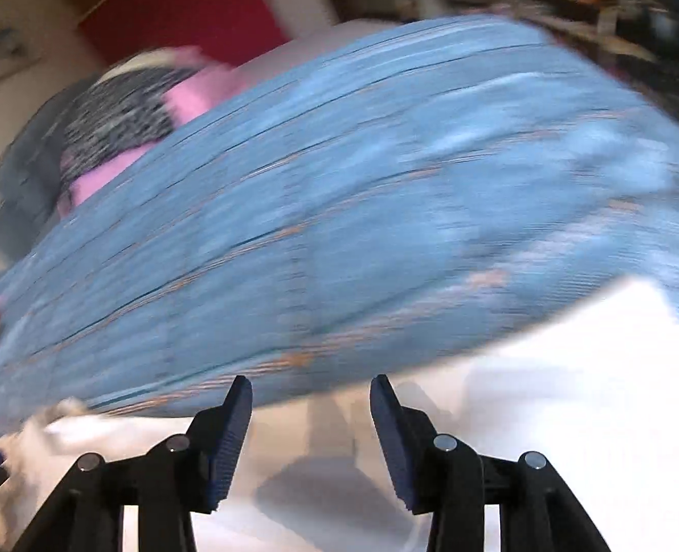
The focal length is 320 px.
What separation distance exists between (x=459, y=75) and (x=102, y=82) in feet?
5.368

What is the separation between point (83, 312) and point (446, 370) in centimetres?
47.8

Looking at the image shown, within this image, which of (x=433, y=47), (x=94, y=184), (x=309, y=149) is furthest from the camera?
(x=94, y=184)

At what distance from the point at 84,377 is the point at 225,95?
136.4 centimetres

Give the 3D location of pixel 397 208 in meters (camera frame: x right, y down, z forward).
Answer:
(0.045, -0.053, 0.239)

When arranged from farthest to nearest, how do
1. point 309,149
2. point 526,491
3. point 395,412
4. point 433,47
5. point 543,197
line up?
point 433,47 > point 309,149 > point 543,197 > point 395,412 > point 526,491

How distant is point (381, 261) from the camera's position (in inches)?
8.44

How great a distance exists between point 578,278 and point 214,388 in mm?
248

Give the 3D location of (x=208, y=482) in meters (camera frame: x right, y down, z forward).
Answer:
(-0.032, 0.051, 0.061)

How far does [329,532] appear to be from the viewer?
0.112 metres

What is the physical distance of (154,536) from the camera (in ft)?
0.122

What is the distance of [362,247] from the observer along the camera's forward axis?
0.229m

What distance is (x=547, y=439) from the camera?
10.3cm

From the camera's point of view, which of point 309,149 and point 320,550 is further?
point 309,149

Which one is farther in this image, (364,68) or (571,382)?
(364,68)

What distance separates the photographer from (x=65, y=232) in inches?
22.59

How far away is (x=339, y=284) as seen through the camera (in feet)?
0.710

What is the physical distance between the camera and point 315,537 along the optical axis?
0.111 meters

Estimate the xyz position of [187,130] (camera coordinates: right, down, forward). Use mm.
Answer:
(-304, -310, 547)

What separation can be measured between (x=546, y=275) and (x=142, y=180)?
661 mm

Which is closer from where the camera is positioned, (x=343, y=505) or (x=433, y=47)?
(x=343, y=505)

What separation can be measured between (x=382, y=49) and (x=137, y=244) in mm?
526

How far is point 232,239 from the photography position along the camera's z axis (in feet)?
0.988
